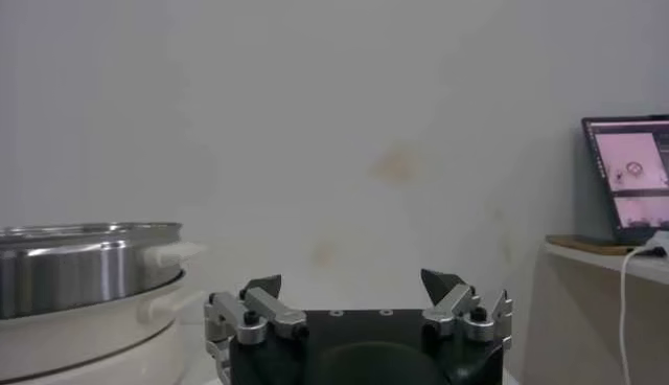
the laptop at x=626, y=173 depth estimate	0.636 m
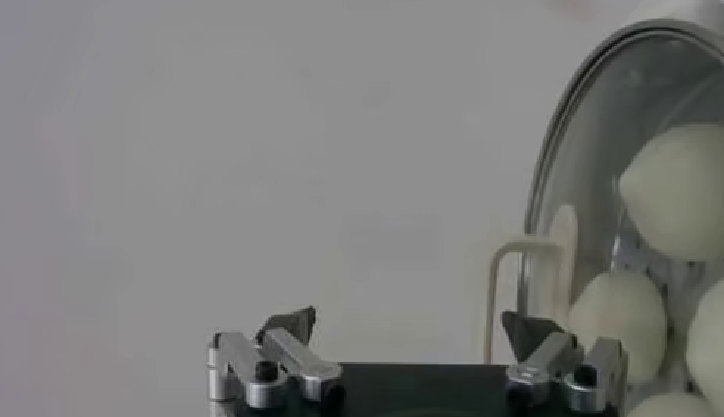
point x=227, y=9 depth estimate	0.516 m
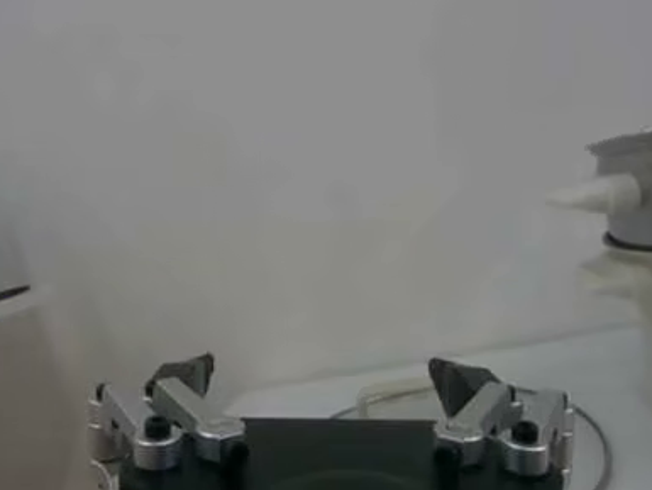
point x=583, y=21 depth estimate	0.628 m
